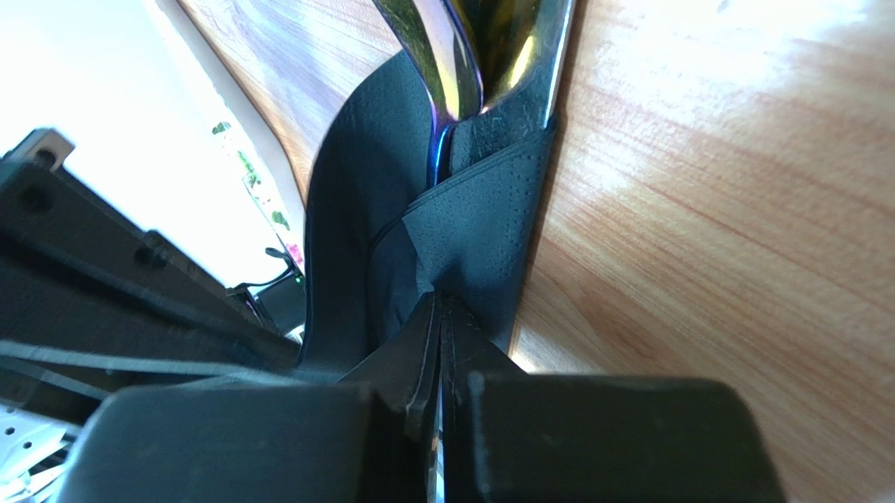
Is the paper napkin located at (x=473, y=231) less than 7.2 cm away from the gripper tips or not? Yes.
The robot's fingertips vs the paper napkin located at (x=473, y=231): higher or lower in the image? Lower.
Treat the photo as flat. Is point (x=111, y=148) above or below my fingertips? Above.
